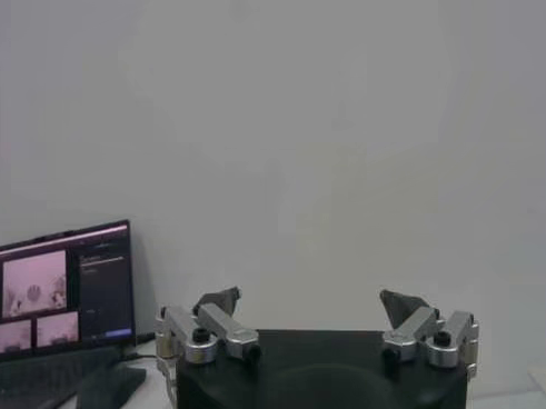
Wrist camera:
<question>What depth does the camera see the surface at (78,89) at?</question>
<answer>82.8 cm</answer>
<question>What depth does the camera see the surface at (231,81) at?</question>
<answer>75.6 cm</answer>
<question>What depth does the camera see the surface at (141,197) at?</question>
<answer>79.1 cm</answer>
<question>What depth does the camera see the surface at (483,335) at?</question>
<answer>64.4 cm</answer>
